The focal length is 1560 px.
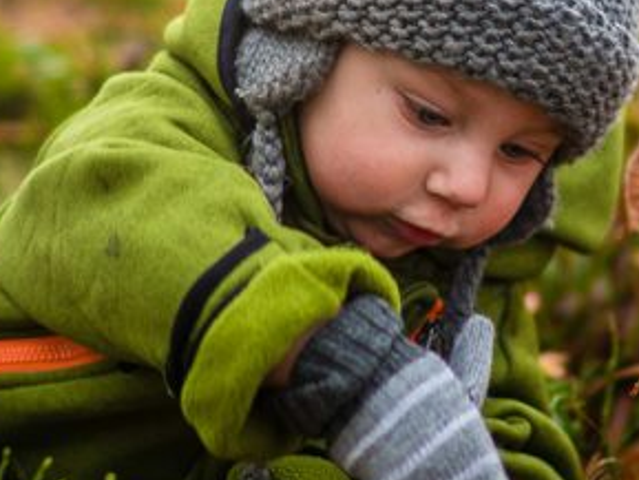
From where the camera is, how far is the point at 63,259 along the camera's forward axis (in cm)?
210

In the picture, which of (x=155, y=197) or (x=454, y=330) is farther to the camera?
(x=454, y=330)

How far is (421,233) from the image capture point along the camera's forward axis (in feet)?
7.44

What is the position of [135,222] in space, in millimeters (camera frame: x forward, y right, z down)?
(2012, -236, -23)

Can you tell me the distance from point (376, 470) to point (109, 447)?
61 cm

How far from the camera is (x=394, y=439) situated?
6.19 feet

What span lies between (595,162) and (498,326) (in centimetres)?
37

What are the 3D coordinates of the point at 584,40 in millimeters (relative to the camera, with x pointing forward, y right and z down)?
(2172, 371, -278)

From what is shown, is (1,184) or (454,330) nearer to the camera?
(454,330)

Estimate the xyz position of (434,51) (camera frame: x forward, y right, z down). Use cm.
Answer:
(213, 16, -26)

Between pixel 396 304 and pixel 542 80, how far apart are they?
40cm

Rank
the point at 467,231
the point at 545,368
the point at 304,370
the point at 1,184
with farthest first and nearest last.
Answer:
the point at 1,184, the point at 545,368, the point at 467,231, the point at 304,370

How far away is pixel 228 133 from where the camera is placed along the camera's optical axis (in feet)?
7.63

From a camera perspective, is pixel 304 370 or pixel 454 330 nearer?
pixel 304 370

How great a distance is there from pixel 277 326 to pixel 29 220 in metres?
0.52

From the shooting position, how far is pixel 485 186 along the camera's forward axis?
2213mm

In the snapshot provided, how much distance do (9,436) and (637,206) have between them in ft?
4.17

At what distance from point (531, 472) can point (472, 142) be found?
0.60 metres

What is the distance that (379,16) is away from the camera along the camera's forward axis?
7.05ft

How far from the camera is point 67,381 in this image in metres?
2.28

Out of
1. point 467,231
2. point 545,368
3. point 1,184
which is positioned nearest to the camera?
point 467,231

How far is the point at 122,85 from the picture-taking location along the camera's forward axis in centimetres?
242

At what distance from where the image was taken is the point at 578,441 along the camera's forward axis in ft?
9.64
